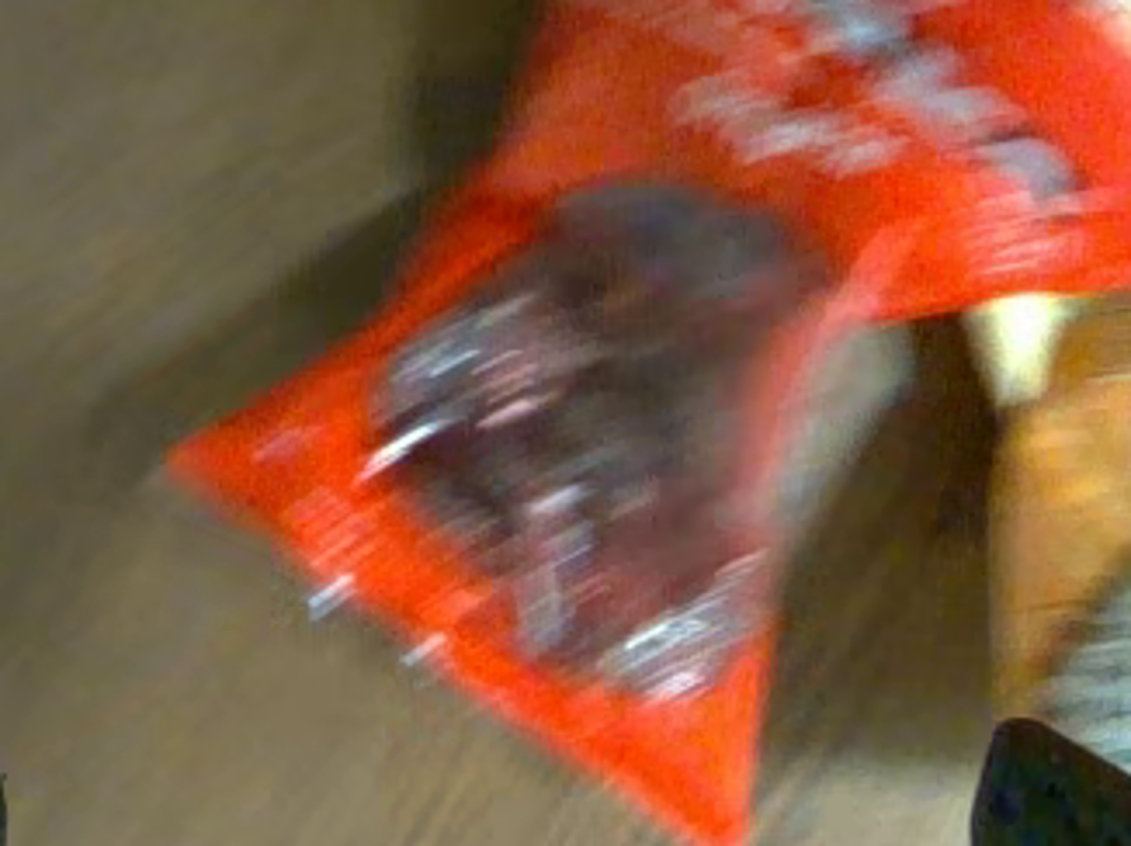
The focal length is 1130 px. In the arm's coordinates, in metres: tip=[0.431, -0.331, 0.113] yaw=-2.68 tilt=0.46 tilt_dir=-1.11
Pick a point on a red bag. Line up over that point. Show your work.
Red bag: at (844, 136)
Spot straight below the gripper: (484, 599)
Offset right in the image ≈ 0.055 m
Offset up in the image ≈ 0.072 m
Image right, in the arm's axes = (cos(yaw), sin(yaw)) = (cos(-2.68), sin(-2.68)) = (-0.895, -0.445)
Image up, in the arm's axes = (-sin(yaw), cos(yaw)) = (0.445, -0.895)
Move = offset right * image right + offset up * image up = 0.055 * (-0.895, -0.445) + 0.072 * (0.445, -0.895) = (-0.017, -0.089) m
Goal = tip + move = (0.431, -0.331) + (-0.017, -0.089) = (0.414, -0.420) m
Distance to move = sqrt((-0.017)^2 + (-0.089)^2) = 0.091 m
Lined up already (within 0.02 m)? 0.091 >= 0.02, so no
